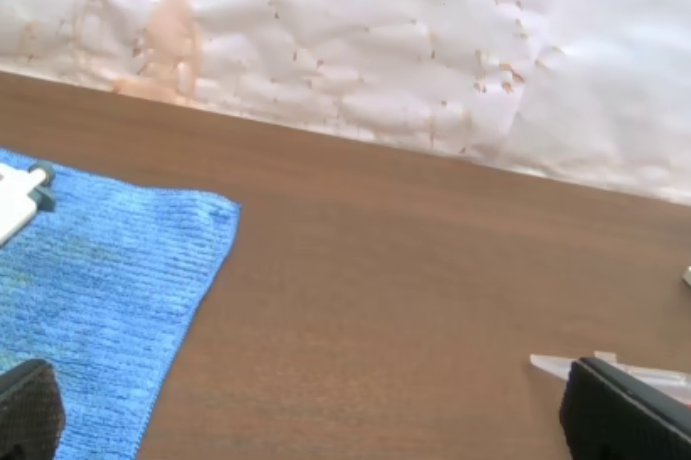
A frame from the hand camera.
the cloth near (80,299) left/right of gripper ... Left.
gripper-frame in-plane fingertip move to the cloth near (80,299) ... Left: 145 mm, down: 130 mm.
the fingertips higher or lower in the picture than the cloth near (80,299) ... Lower.
